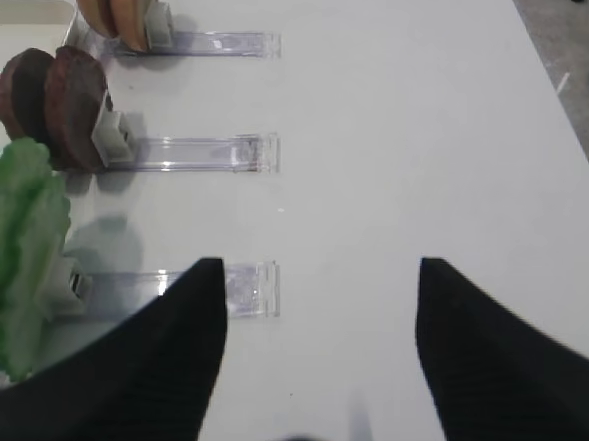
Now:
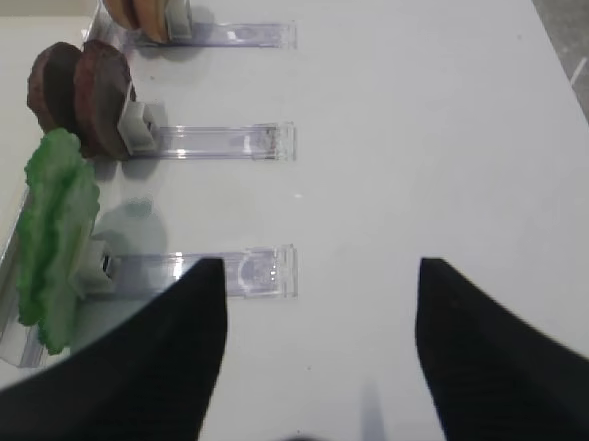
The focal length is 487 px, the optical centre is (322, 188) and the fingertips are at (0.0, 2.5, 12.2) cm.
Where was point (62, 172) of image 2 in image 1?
[28, 184]
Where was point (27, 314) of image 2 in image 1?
out of view
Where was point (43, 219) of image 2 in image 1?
[4, 234]
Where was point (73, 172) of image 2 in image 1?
[40, 184]
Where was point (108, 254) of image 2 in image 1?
[78, 272]
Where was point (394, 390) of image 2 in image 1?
[384, 403]
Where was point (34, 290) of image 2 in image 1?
out of view
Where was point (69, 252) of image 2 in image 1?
[34, 270]
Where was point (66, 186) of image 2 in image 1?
[32, 199]
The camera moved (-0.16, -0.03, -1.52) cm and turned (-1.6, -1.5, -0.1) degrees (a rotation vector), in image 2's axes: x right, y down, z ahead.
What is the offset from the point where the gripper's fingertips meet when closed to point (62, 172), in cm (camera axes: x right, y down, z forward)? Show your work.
Match in image 1: (28, 184)
Lens distortion: small
Without the rotation = (28, 184) rotated by (1.6, 1.5, 0.1) degrees = (45, 170)
Disparity in x = 45 − 62 = -17 px
Pixels from centre = 45 − 322 = -277 px
Depth = (focal length × move right − pixels from centre × move ahead) / disparity = (487 × (-0.16) − (-277) × (-1.52)) / (-17) = (-77.92 − 421.04) / (-17) = -498.96 / (-17) = 29.4 cm
Right of the camera = (x − centre x) × depth / focal length = (62 − 322) × 29.4 / 487 = -15.7 cm
Down from the camera = (y − centre y) × depth / focal length = (172 − 188) × 29.4 / 487 = -1.0 cm
Offset = (right, down, depth) − fingertips = (-15.7, -1.0, 29.4) − (0.0, 2.5, 12.2) = (-15.7, -3.5, 17.2) cm
If I closed now, would that point be between the fingertips? no
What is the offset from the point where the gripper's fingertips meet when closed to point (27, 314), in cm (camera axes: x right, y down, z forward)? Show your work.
Match in image 1: out of view, so can't triangulate
Estimated depth ≈ 25.7 cm
Right of the camera ≈ -15.4 cm
Down from the camera ≈ 6.6 cm
Offset = (right, down, depth) − fingertips = (-15.4, 6.6, 25.7) − (0.0, 2.5, 12.2) = (-15.4, 4.1, 13.5) cm
If I closed now, would that point be between the fingertips? no
